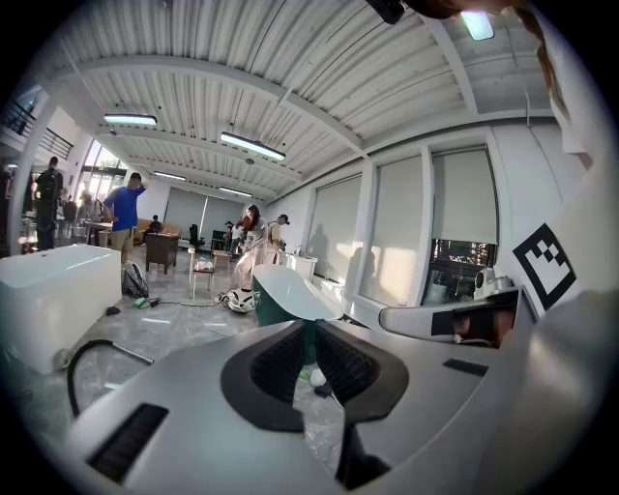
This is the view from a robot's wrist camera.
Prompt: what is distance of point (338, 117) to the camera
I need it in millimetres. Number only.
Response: 1686

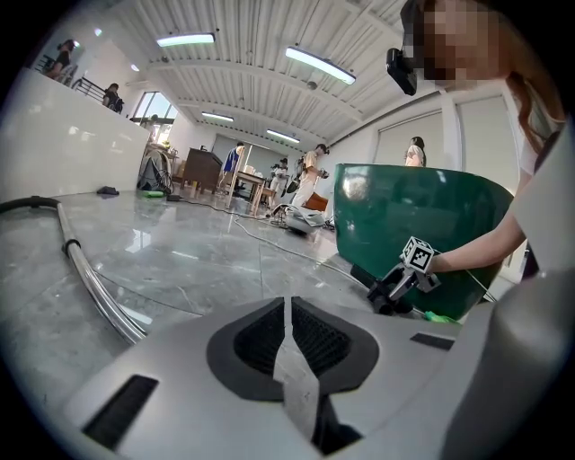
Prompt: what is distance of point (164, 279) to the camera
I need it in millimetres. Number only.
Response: 217

